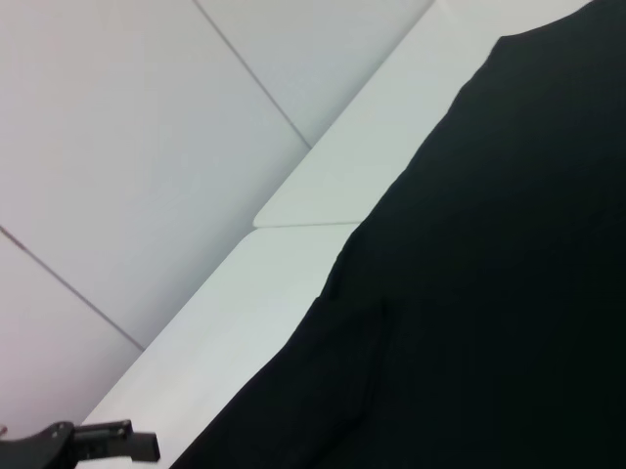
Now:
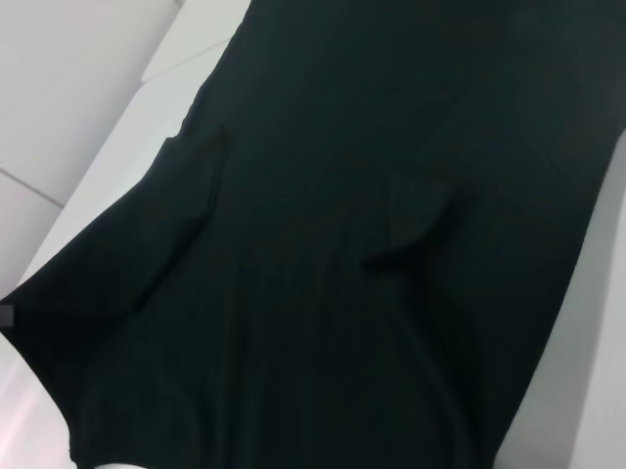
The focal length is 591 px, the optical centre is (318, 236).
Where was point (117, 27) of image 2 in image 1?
[240, 163]
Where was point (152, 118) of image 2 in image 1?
[263, 288]
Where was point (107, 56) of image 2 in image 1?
[222, 191]
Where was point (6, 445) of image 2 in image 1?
out of view
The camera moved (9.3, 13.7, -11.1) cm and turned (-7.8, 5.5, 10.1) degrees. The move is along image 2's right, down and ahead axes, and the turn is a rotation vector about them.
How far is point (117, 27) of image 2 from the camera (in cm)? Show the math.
Same point in image 1: (240, 163)
Lens distortion: small
Corrected for the turn = (240, 163) rotated by (7.8, -5.5, -10.1) degrees = (159, 98)
Parallax in y = 98 - 27 = 71 px
Pixels from centre = 98 - 236 = -138 px
Depth = (focal length · move down - pixels from centre · move ahead) / parallax = (591 · 13.7 - (-138) · (-11.1)) / 71 = (8096.7 - 1531.8) / 71 = 6564.9 / 71 = 92.5 cm
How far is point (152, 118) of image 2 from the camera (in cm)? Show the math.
Same point in image 1: (263, 288)
Lens distortion: small
Corrected for the turn = (263, 288) rotated by (7.8, -5.5, -10.1) degrees = (209, 222)
Parallax in y = 222 - 118 = 104 px
Pixels from centre = 222 - 236 = -14 px
Depth = (focal length · move down - pixels from centre · move ahead) / parallax = (591 · 13.7 - (-14) · (-11.1)) / 104 = (8096.7 - 155.4) / 104 = 7941.3 / 104 = 76.4 cm
